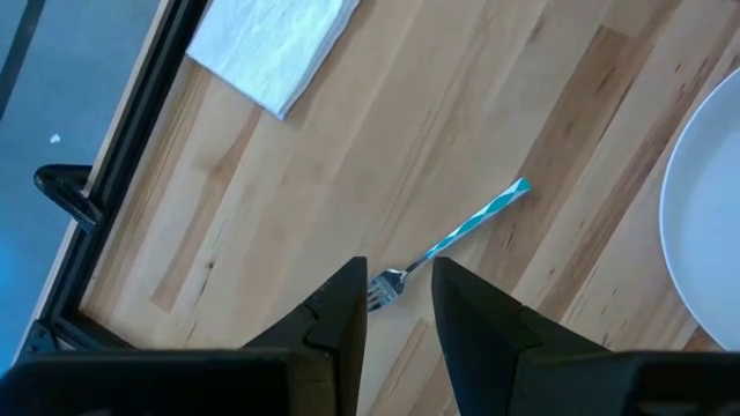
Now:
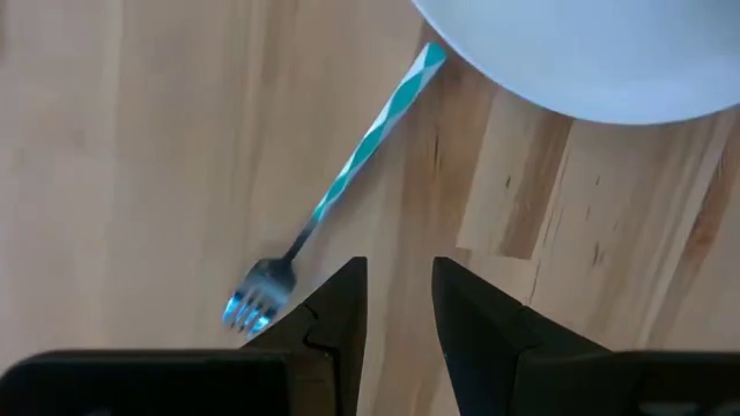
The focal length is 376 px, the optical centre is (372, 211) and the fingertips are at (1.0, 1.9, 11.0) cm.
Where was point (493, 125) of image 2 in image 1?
[549, 236]
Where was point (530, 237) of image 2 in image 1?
[559, 311]
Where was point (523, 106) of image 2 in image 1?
[572, 229]
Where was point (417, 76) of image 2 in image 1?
[510, 195]
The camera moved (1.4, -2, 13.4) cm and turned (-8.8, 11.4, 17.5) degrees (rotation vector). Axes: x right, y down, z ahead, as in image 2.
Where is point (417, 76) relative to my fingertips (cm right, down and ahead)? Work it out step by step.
Same point in image 1: (510, 195)
Lens distortion: small
Without the rotation = (510, 195) rotated by (8.8, -11.4, -17.5) degrees = (414, 110)
Shift in y = 110 - 76 = 34 px
Pixels from centre = 110 - 211 = -101 px
Depth = (focal length · move down - pixels from centre · move ahead) / shift = (376 · (-2) - (-101) · 13.4) / 34 = (-752 - (-1353.4)) / 34 = 601.4 / 34 = 17.7 cm
Right of the camera = (x - centre x) · depth / focal length = (417 - 372) · 17.7 / 376 = 2.1 cm
Down from the camera = (y - centre y) · depth / focal length = (76 - 211) · 17.7 / 376 = -6.4 cm
Offset = (right, down, depth) - fingertips = (2.1, -6.4, 17.7) - (1.0, 1.9, 11.0) = (1.1, -8.3, 6.7) cm
Between the fingers? no
